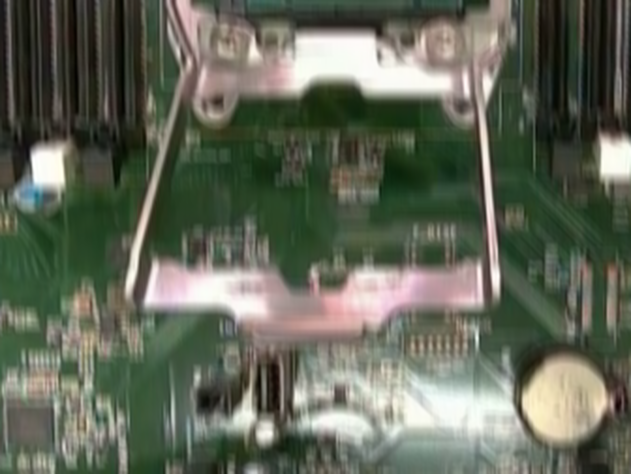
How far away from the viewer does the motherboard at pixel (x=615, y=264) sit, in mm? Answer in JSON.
{"estimate_mm": 162}
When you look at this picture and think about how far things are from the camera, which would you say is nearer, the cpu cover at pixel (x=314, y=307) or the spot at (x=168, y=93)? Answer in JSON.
{"estimate": "cpu cover at pixel (x=314, y=307)"}
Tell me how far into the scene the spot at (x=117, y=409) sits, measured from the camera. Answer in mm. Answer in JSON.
{"estimate_mm": 179}
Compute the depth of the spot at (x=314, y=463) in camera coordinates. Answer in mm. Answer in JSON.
{"estimate_mm": 175}
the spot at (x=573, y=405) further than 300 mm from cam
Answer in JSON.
{"estimate": false}
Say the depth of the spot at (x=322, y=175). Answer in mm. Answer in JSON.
{"estimate_mm": 168}
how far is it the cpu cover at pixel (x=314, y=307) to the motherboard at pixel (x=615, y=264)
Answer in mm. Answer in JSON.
{"estimate_mm": 80}
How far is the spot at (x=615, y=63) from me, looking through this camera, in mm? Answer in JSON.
{"estimate_mm": 155}
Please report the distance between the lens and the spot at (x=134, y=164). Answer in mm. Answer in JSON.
{"estimate_mm": 172}
